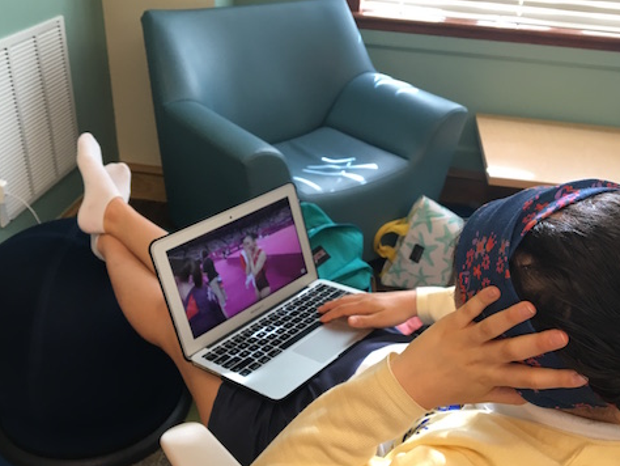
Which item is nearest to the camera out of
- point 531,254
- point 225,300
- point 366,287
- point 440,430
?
point 531,254

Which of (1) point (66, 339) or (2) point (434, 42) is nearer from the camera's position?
(1) point (66, 339)

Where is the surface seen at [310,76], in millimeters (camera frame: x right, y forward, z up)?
(3, 2598, 598)

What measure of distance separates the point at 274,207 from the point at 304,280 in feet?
0.61

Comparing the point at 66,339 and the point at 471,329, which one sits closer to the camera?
the point at 471,329

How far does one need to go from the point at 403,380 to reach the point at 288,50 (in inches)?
79.1

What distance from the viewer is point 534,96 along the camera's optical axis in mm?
2887

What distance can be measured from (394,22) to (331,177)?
1.02 m

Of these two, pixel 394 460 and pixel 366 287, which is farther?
pixel 366 287

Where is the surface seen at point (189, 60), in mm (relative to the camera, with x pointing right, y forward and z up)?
(-397, 2250, 565)

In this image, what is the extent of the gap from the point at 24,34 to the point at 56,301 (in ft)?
3.58

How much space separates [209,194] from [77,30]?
866 mm

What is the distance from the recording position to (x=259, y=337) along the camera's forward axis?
133 centimetres

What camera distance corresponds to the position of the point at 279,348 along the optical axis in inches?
50.5

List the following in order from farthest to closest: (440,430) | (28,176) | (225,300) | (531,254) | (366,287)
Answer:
1. (28,176)
2. (366,287)
3. (225,300)
4. (440,430)
5. (531,254)

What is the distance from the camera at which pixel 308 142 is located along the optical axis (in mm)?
2518

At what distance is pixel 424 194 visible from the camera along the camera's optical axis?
240 centimetres

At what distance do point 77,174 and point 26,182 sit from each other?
0.38m

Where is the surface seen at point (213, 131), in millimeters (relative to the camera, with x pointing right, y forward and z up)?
(-282, 2006, 298)

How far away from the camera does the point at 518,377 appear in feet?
2.15

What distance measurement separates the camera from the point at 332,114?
8.76 ft

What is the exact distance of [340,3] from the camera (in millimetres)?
2691

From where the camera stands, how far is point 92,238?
155 cm
